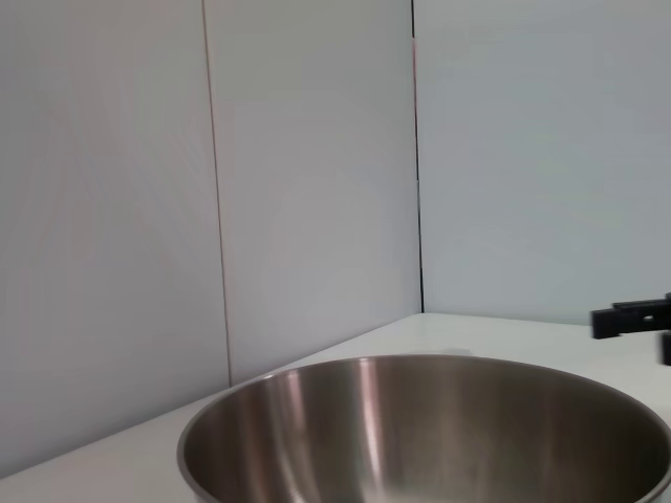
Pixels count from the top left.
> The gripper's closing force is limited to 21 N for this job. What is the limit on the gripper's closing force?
21 N
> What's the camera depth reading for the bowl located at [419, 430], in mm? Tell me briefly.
397mm from the camera.
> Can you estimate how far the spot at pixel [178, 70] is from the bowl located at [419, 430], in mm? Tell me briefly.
roughly 401mm
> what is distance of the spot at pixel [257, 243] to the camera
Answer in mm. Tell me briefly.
The depth is 691mm.
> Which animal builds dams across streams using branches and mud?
The beaver
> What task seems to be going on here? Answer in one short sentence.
The gripper seems to be working around a metal bowl, but the exact task isn't clear.
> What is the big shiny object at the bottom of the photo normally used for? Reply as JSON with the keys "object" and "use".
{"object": "metal bowl", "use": "holding or mixing food"}
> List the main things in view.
metal bowl, white surface, pale wall panels, black gripper parts
